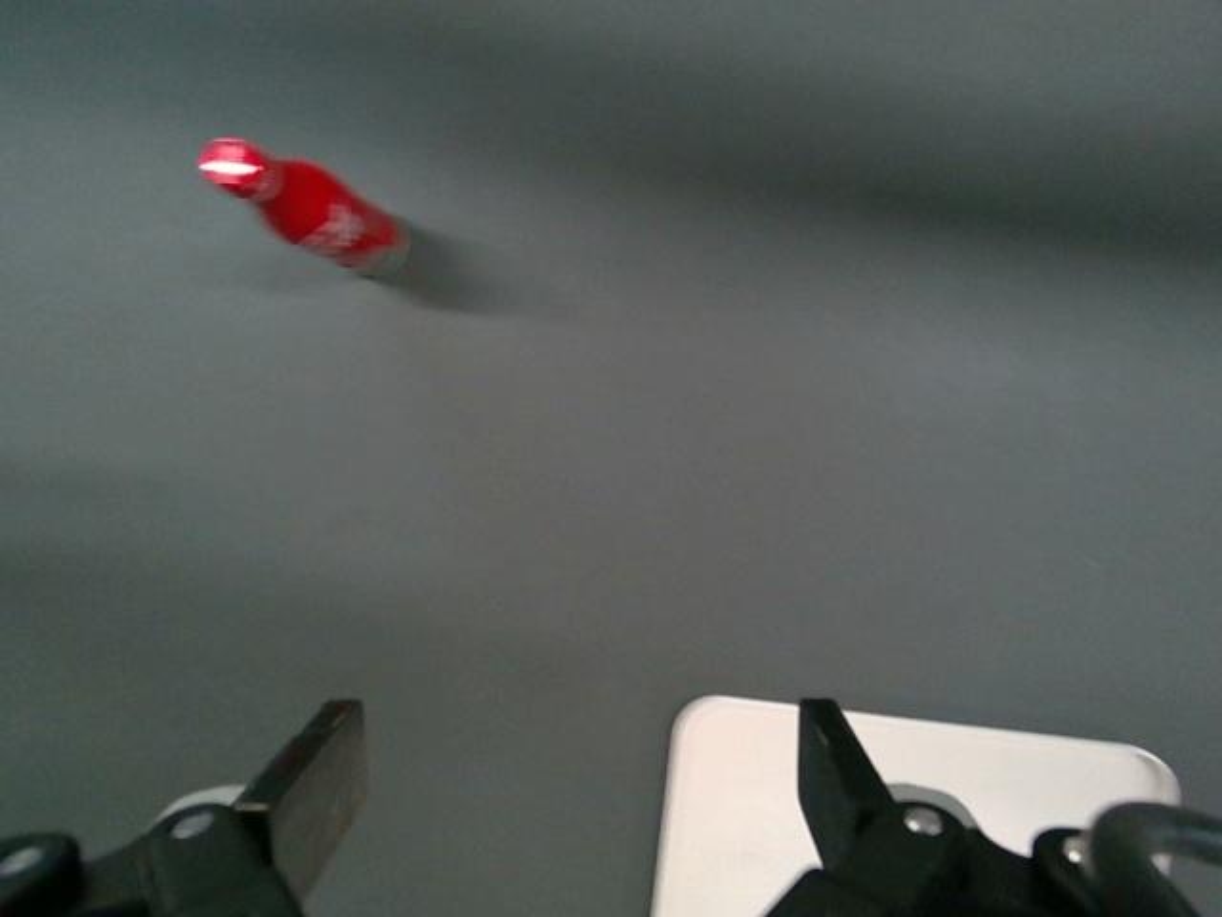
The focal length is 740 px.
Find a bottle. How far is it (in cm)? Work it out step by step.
Location: (302, 201)
Edge pixels: (282, 235), (325, 172)
Size in the image = sqrt((325 - 282)**2 + (235 - 172)**2) = 76 px
True size ~ 4.7 cm
Depth = focal length * true size / size in the image = 740 * 4.7 / 76 = 45.8 cm
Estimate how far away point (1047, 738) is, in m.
0.556
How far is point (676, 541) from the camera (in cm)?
56.1
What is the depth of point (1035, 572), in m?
0.552
